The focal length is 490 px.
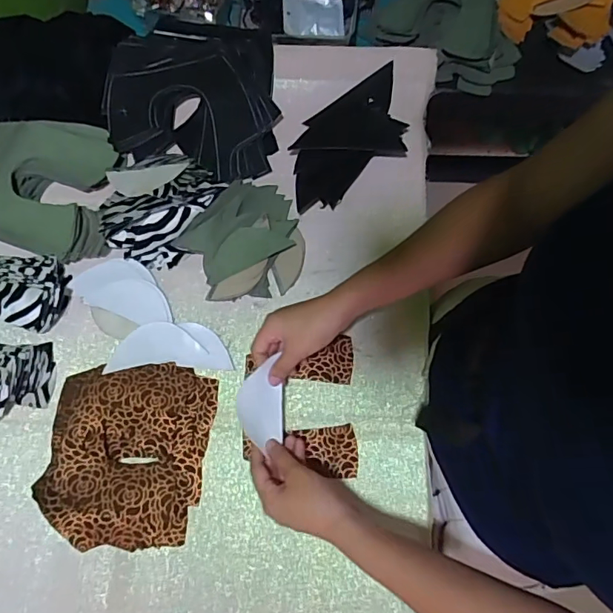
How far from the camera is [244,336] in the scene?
570 mm

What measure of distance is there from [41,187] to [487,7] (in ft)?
2.430

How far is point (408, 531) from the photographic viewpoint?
1.711 ft

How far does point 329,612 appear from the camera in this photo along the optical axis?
50.5 cm

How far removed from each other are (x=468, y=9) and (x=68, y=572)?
0.960 m

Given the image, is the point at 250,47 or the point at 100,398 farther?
the point at 250,47

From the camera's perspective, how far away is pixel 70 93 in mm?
606

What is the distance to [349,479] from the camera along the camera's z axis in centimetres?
53.2

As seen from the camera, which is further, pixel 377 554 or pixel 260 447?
pixel 260 447

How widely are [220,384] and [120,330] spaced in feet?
0.444

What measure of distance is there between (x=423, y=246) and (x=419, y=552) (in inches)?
10.27

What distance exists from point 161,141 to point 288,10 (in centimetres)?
32.0

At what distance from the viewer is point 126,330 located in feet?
1.863

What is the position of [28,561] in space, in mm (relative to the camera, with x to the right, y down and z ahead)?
(-289, 264, 515)

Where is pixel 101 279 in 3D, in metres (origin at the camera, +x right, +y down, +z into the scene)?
(-0.246, -0.033, 0.581)

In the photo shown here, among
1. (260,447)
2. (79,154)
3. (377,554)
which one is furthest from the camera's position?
(79,154)

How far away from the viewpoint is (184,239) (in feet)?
1.882

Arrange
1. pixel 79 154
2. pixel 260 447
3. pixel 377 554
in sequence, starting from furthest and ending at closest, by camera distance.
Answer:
pixel 79 154, pixel 260 447, pixel 377 554

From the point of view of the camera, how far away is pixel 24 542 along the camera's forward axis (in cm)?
51.9

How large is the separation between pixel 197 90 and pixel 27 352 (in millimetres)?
382

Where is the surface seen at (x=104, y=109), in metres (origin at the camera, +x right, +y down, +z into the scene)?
(-0.260, -0.254, 0.612)

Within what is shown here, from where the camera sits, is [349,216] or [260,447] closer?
[260,447]

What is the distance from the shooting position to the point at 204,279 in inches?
23.15
